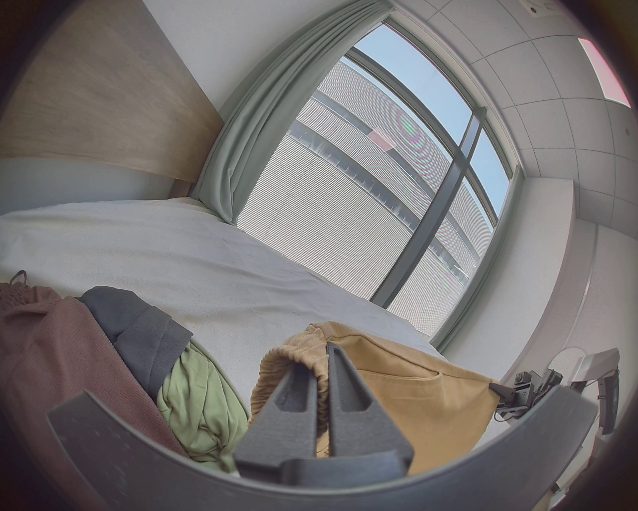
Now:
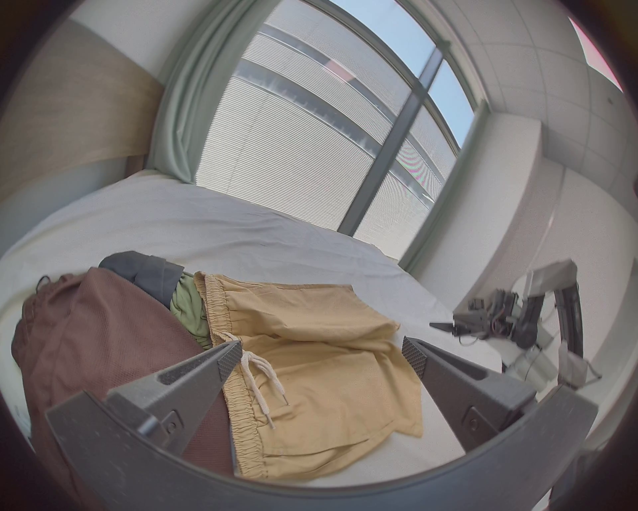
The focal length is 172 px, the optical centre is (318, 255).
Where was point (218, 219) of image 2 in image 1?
[250, 273]
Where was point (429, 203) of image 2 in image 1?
[465, 281]
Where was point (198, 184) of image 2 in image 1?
[239, 227]
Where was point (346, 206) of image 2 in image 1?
[381, 278]
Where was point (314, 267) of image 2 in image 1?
hidden
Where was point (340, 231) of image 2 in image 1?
[374, 303]
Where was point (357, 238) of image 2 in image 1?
[391, 312]
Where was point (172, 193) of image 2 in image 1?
[208, 231]
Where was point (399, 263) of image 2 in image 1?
[431, 342]
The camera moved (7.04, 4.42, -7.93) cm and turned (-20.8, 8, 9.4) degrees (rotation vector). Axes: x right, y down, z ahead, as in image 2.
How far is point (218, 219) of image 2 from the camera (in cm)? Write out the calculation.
In image 1: (250, 273)
Lens distortion: too large to triangulate
Depth: about 57.9 cm
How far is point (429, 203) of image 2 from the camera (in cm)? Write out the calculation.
In image 1: (465, 281)
Lens distortion: too large to triangulate
Depth: about 184.2 cm
